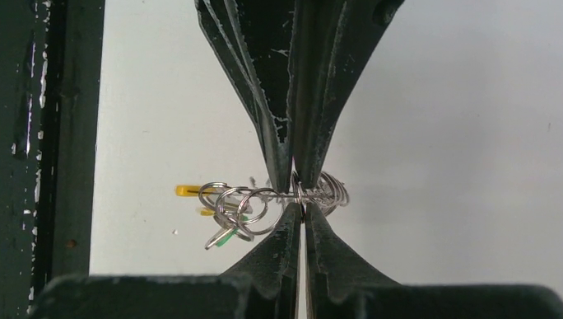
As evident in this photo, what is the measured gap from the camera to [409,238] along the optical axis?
38.5 centimetres

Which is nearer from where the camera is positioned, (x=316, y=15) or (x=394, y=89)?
(x=316, y=15)

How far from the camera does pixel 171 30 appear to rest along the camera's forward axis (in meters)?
0.339

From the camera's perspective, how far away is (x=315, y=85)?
0.359 feet

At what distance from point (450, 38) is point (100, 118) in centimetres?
38.3

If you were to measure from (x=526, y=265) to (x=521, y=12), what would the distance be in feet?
1.050

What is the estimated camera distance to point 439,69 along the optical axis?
40.2 centimetres

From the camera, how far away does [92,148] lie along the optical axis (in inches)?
12.79

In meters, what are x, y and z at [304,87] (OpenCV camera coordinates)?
(0.007, -0.022, 0.111)

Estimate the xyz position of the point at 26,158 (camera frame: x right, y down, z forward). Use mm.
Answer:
(-212, 0, 309)

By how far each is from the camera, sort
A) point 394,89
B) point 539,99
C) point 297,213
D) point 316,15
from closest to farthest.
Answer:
point 316,15
point 297,213
point 394,89
point 539,99

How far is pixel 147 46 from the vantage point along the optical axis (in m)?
0.334

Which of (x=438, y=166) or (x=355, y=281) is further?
(x=438, y=166)

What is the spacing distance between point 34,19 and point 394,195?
37.4 cm

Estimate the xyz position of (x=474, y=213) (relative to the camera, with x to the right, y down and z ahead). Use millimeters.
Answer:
(232, 64, 405)

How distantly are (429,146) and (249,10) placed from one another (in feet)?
1.170

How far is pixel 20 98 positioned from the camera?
12.19 inches

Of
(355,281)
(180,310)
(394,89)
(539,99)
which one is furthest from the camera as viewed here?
(539,99)

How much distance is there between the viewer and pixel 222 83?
0.348 m

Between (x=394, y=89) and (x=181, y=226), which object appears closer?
(x=181, y=226)

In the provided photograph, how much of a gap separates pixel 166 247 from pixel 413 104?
299mm

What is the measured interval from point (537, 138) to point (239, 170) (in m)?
0.381

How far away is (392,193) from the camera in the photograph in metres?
0.383
